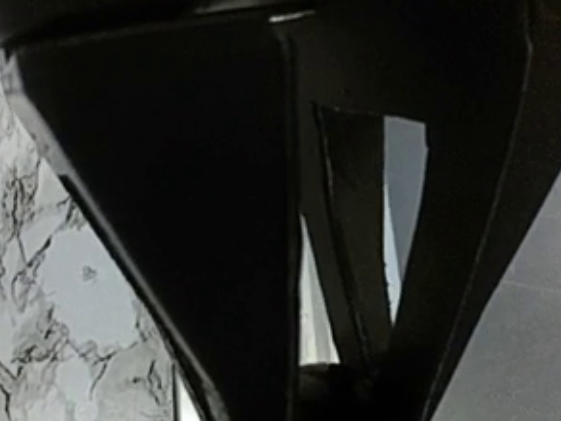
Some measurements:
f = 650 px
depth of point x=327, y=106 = 11 centimetres
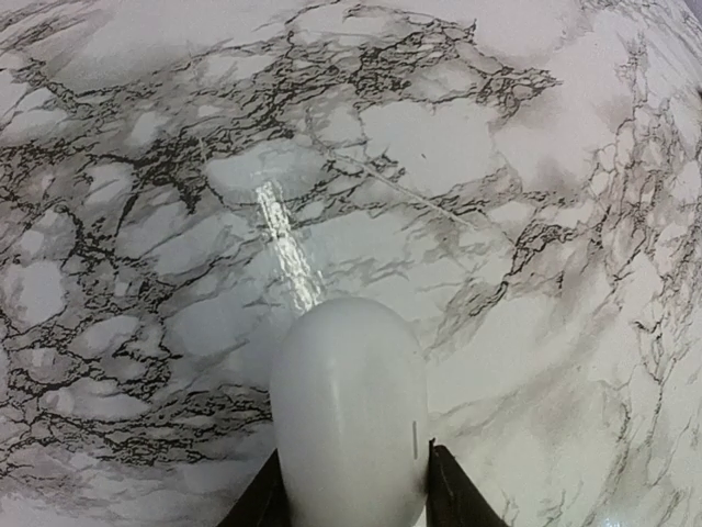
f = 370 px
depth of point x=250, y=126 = 12 centimetres
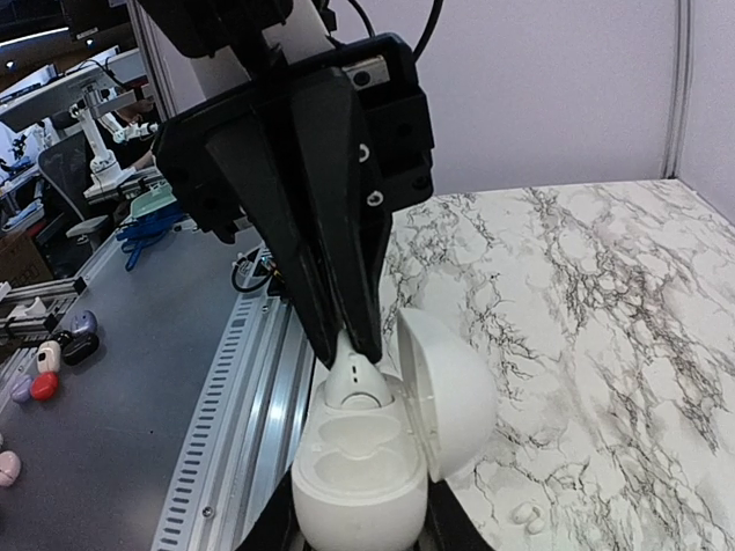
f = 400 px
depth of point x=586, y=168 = 72 centimetres
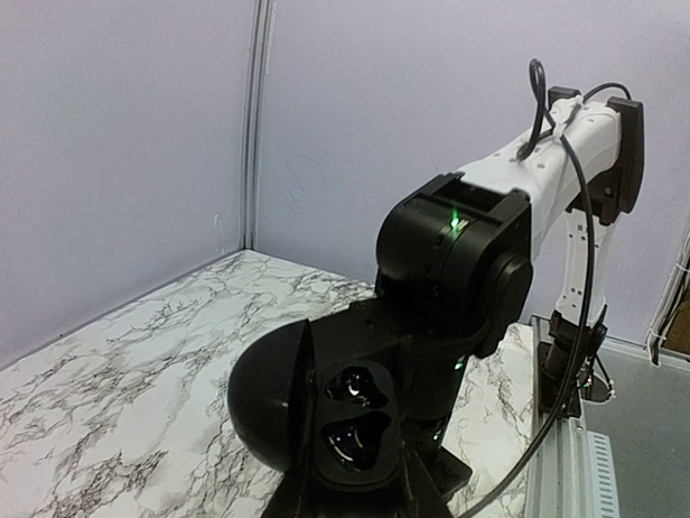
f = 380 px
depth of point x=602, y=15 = 50 centimetres
